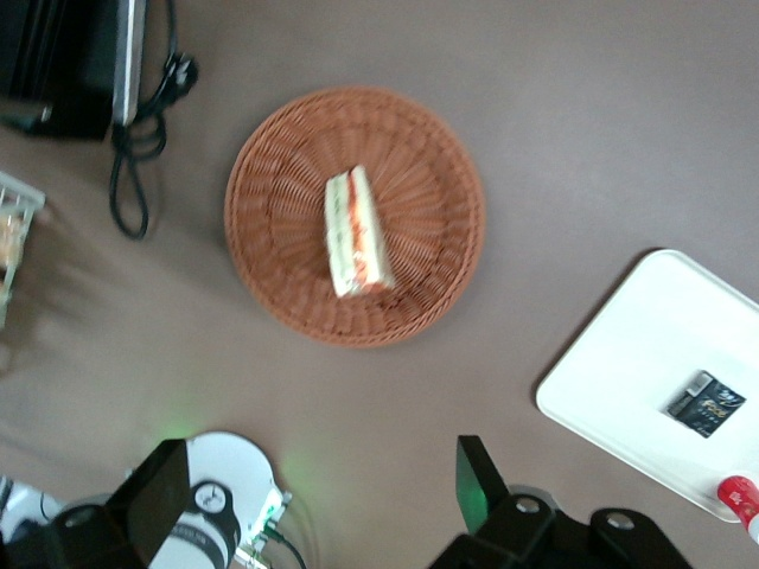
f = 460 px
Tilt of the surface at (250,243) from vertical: 33°
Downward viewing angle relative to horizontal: 74°
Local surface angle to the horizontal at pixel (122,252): 0°
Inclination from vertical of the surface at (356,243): 48°
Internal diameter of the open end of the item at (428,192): 27.6 centimeters
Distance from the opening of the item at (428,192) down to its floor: 4.4 centimeters
